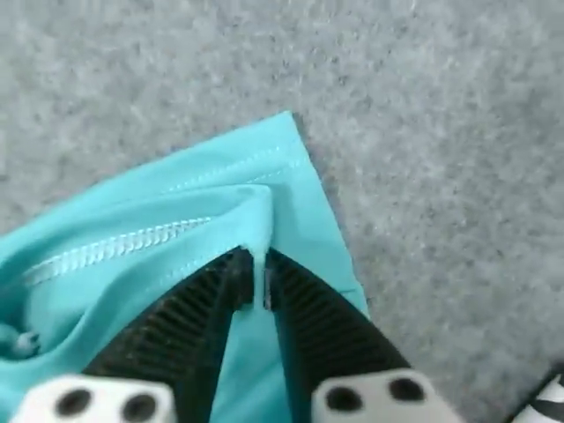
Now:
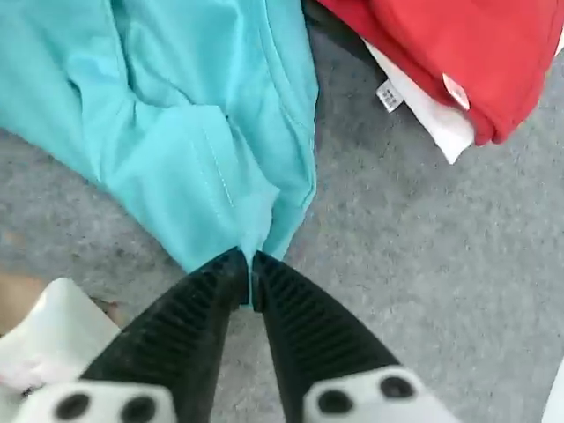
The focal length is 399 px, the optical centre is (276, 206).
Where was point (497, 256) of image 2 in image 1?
out of view
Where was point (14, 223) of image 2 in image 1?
out of view
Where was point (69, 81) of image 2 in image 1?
out of view
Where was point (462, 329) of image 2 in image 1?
out of view
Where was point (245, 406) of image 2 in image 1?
out of view
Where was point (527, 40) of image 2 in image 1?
out of view
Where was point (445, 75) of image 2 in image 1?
out of view
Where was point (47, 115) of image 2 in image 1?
out of view
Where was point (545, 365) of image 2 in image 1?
out of view
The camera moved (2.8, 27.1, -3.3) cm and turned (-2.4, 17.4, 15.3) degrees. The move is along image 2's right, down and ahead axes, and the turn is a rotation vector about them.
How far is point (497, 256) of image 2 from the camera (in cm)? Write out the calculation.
Match in image 1: out of view, so can't triangulate
Estimated depth: about 33.6 cm
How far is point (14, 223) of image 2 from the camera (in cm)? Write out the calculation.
Match in image 1: out of view, so can't triangulate
Estimated depth: about 17.9 cm
